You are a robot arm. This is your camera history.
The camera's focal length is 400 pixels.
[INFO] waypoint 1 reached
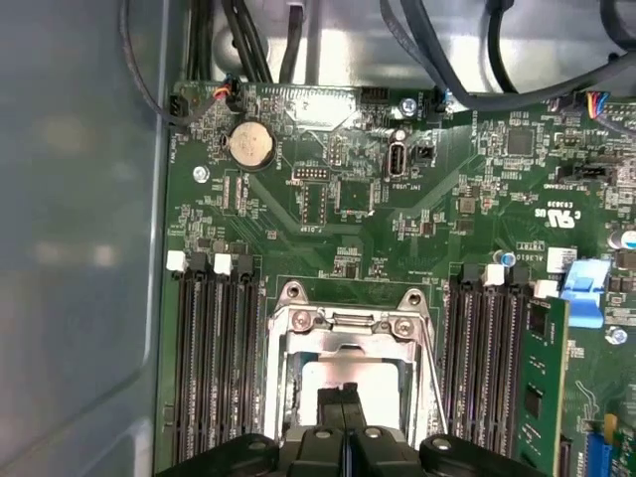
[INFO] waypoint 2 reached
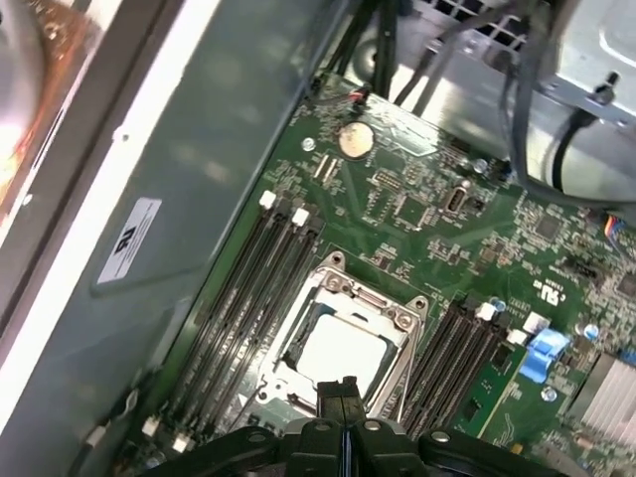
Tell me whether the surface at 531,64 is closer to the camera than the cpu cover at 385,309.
yes
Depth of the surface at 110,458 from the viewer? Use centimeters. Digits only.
23.2
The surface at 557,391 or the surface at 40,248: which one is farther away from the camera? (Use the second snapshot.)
surface at 557,391
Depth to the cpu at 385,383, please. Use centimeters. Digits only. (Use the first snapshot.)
17.4
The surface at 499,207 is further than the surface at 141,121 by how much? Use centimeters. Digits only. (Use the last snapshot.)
14.4
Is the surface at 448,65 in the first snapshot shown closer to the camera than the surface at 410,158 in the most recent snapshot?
yes
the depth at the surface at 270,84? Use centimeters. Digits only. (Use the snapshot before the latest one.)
18.3
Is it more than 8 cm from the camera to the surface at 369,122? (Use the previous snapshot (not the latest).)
yes
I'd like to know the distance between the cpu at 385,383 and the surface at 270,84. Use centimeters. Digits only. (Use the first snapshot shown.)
14.6
